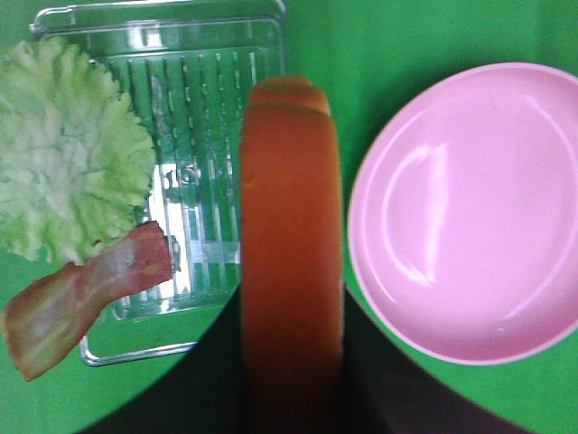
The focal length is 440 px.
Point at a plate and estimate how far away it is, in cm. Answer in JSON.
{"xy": [462, 230], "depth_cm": 32.9}
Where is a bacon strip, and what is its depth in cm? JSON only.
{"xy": [49, 316], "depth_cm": 22.6}
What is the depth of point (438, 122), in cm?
30.6
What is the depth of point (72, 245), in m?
0.244
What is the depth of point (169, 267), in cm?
29.9
